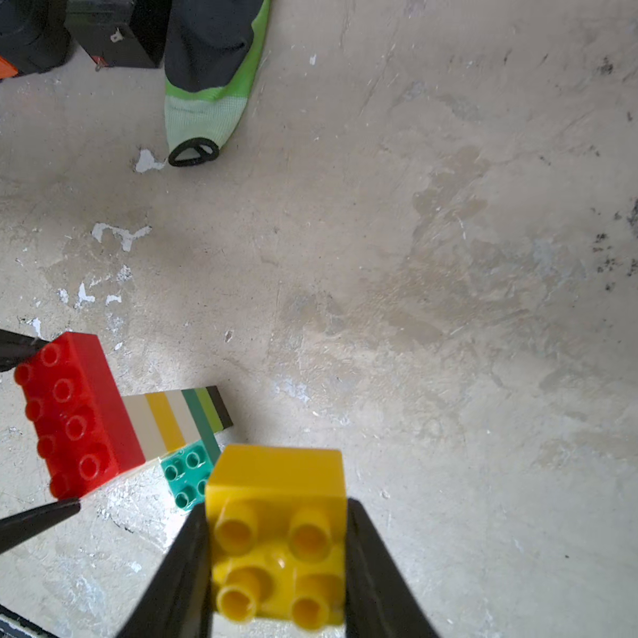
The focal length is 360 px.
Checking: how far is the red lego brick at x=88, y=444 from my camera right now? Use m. 0.151 m
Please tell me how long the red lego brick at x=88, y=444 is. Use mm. 61 mm
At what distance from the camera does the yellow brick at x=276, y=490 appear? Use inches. 3.1 in
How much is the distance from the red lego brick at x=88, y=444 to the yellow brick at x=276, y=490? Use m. 0.107 m
